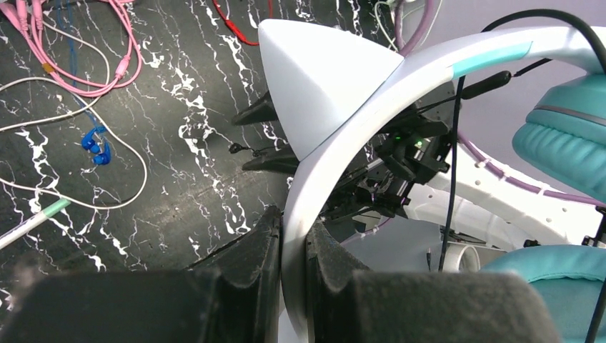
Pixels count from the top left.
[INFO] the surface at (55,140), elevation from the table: 0 cm
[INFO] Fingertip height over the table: 39 cm
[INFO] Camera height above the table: 52 cm
